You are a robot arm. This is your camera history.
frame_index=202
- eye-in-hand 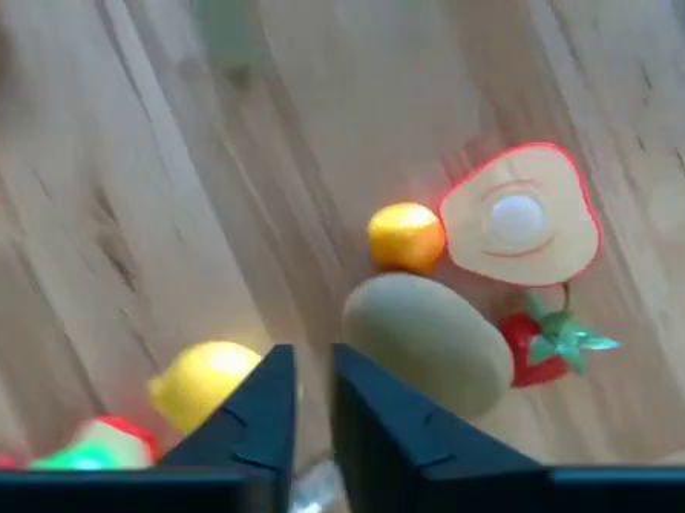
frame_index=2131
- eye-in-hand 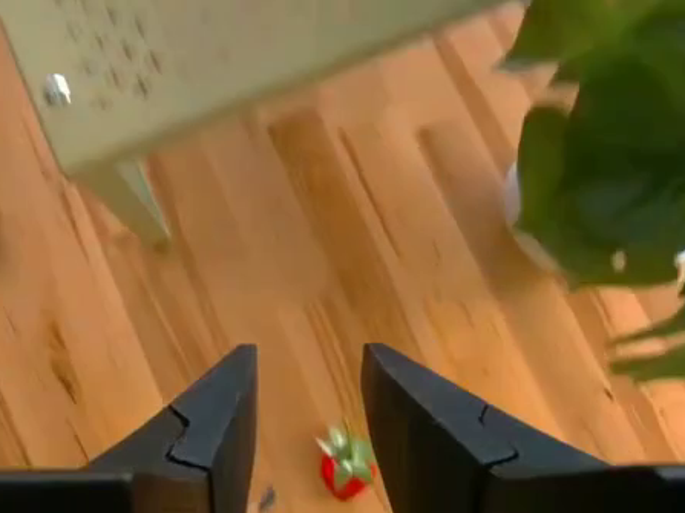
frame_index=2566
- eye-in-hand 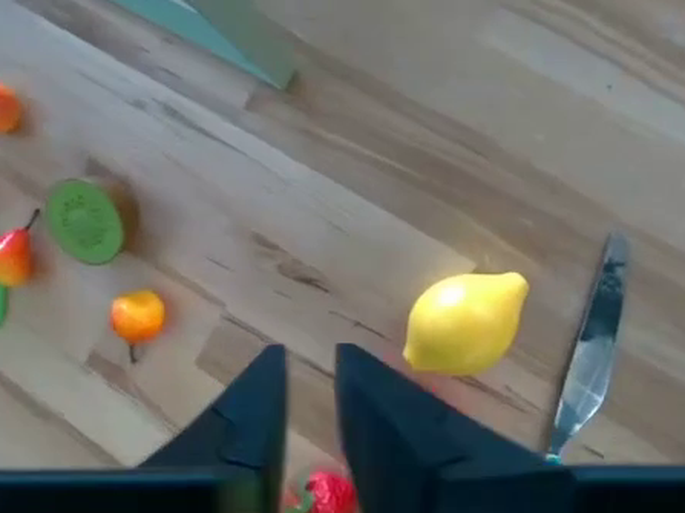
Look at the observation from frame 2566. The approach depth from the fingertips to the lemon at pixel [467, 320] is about 9.4 cm.
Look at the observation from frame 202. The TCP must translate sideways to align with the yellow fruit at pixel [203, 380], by 3.8 cm left.
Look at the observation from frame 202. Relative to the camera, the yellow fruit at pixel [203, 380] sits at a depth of 20.2 cm.
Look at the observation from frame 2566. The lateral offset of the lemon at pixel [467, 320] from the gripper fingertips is 7.3 cm right.
